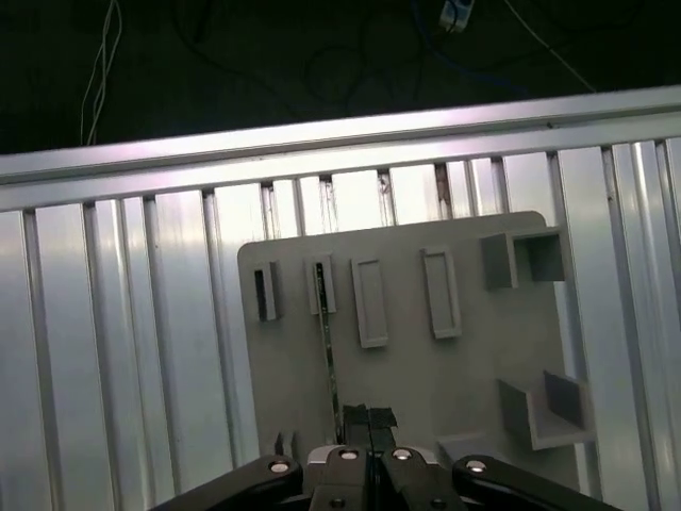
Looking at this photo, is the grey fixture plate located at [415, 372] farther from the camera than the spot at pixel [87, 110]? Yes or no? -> No.
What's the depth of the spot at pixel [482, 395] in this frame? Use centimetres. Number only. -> 27.7
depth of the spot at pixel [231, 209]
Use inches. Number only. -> 11.2
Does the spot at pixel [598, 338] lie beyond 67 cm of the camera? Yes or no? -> No.
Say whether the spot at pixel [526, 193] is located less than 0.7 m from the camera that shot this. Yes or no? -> Yes.
